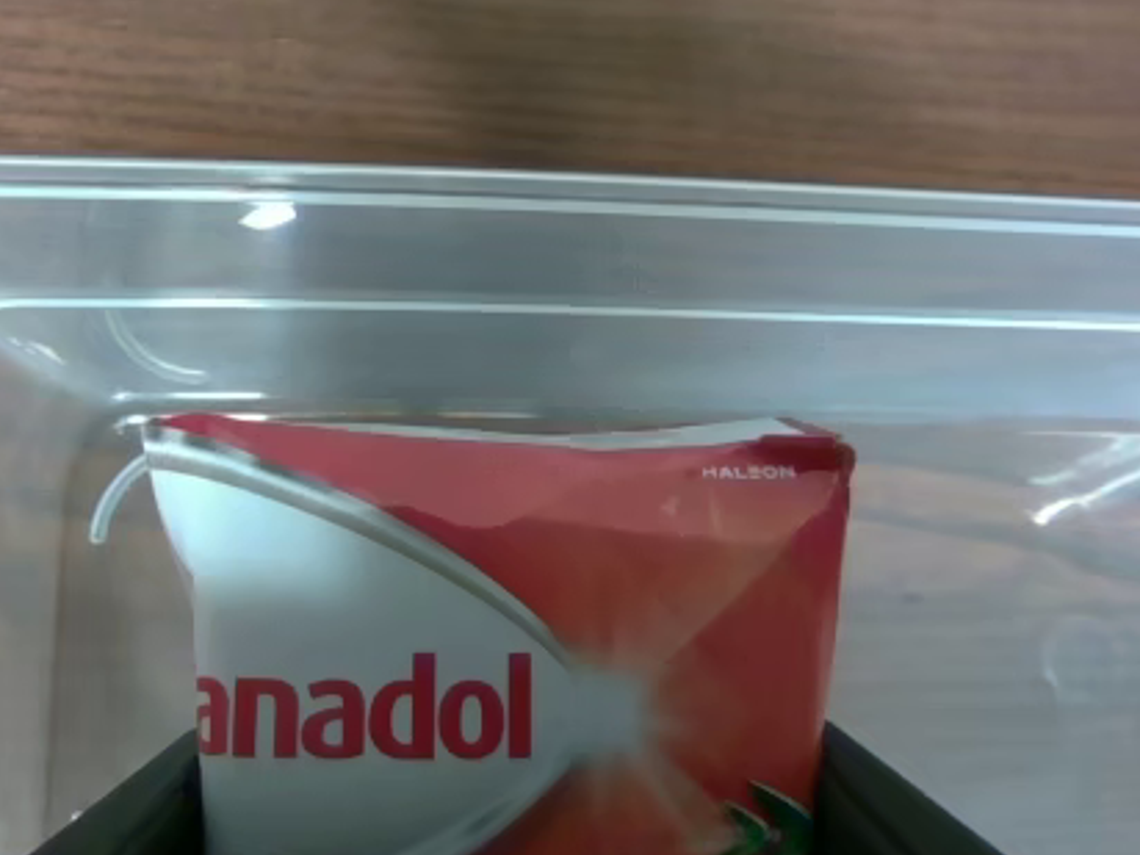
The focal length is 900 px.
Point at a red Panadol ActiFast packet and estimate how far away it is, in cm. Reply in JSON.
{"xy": [516, 618], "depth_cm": 7.8}
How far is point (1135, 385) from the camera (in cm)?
20.5
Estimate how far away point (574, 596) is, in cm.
7.9
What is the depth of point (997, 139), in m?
0.232
